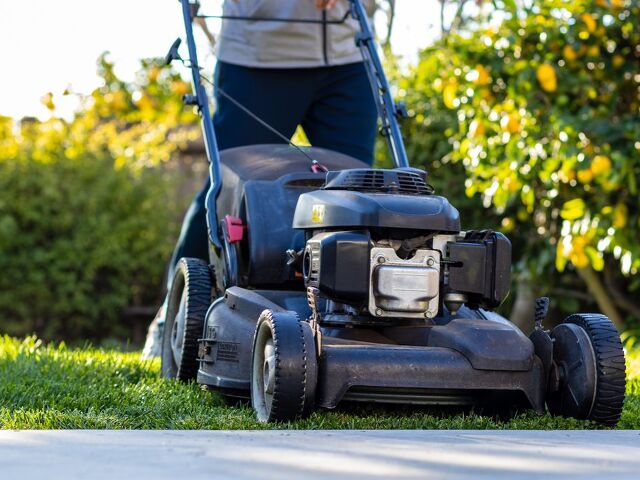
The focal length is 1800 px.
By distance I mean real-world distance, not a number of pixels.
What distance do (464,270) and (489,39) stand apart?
167 inches

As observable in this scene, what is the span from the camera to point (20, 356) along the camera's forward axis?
6.45m

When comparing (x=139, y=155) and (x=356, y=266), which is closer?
(x=356, y=266)

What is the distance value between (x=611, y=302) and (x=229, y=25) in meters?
4.19

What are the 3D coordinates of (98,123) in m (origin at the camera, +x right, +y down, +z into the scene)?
(-2.34, -1.23, 19.09)

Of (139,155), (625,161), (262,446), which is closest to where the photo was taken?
(262,446)

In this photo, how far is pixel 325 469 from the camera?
320cm

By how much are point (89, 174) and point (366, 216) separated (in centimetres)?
890

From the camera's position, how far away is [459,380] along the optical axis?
176 inches

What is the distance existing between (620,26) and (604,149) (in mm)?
819

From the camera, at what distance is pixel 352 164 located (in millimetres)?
6116

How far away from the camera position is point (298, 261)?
525 cm

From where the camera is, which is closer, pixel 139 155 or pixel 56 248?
pixel 56 248

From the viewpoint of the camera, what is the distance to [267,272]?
17.8 feet

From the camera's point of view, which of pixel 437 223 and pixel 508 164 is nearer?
pixel 437 223

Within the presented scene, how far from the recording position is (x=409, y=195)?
15.6 ft

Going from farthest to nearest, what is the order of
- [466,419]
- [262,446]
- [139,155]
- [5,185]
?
[139,155] > [5,185] > [466,419] > [262,446]

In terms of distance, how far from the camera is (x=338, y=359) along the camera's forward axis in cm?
437

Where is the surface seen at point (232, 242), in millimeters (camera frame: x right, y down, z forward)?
(-270, 8, 5563)

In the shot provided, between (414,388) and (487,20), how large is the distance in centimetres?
525

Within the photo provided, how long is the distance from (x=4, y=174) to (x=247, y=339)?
27.2 feet

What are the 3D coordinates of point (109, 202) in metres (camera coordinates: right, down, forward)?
(-1.55, -0.28, 13.32)

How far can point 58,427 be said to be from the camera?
13.8 feet
